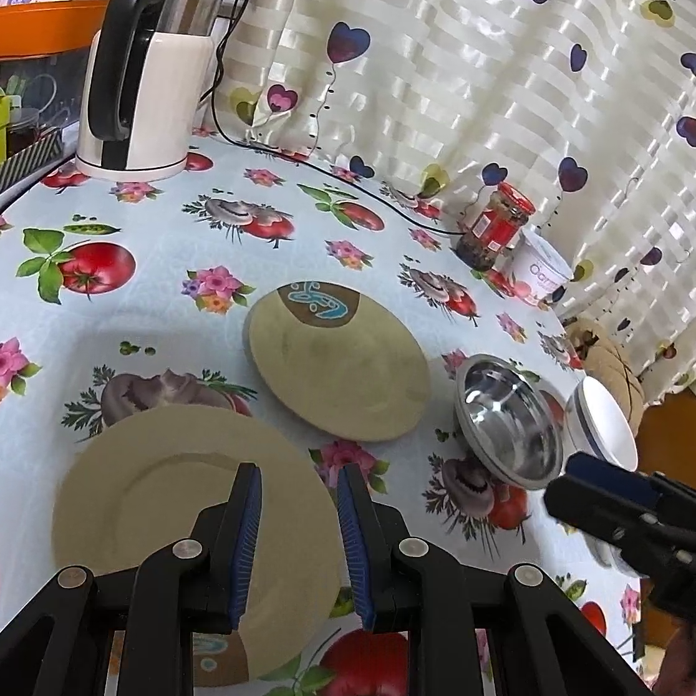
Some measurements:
Pulling the white kettle to centre it in the picture: is the trailing edge its right or left side? Answer in JSON.
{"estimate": "left"}
Which side edge, left or right, could the white kettle reach only after the longer sideways trip? Answer in JSON.
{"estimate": "right"}
